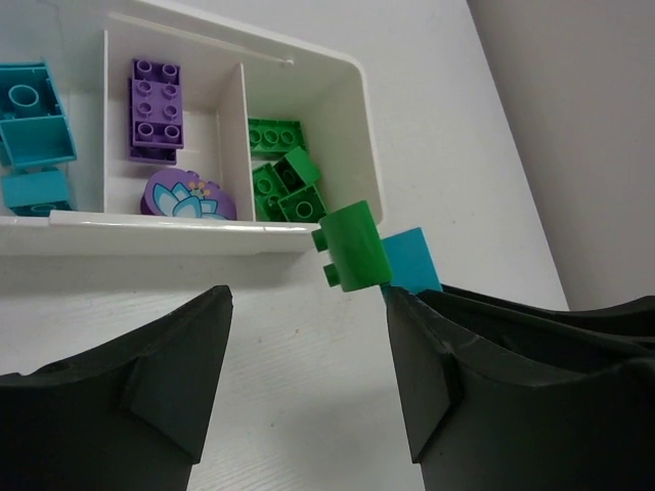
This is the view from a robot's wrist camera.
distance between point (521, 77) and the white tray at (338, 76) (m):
0.417
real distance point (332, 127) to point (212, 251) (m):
0.140
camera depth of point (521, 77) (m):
0.596
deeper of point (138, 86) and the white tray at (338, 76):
white tray at (338, 76)
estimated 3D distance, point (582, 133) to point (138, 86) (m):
0.546
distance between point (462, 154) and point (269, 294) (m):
0.321
